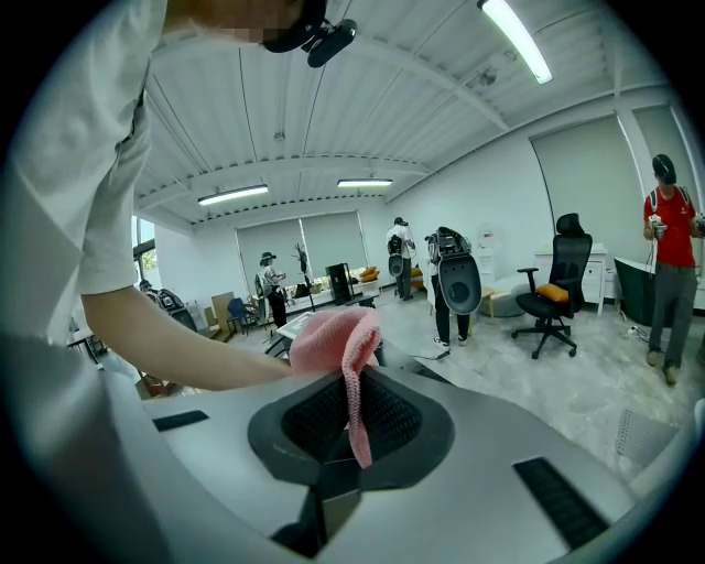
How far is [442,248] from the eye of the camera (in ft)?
4.152

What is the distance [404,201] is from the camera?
4.202 meters

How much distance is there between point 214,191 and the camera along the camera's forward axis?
212.0 centimetres

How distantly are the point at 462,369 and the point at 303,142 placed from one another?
3.217m

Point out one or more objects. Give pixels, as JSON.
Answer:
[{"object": "pink cloth", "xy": [331, 337]}]

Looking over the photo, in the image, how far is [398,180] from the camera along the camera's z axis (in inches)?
146.10

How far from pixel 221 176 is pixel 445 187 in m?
4.099

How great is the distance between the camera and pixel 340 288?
4.119 metres

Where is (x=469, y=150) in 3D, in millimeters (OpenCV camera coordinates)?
(2007, -2337, 2126)

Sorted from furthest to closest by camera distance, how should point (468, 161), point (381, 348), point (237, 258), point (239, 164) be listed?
point (237, 258) → point (468, 161) → point (239, 164) → point (381, 348)

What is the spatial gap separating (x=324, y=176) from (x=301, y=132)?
1339 mm

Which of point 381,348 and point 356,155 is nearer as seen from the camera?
point 381,348

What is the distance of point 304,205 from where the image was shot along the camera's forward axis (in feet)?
12.876

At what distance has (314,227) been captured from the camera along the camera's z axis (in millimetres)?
4109

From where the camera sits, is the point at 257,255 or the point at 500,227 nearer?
the point at 500,227

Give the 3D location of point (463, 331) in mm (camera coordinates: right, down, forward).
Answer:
(1091, 496, 1490)

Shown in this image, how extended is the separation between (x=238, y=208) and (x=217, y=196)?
1318 millimetres

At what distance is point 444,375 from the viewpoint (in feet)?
3.994
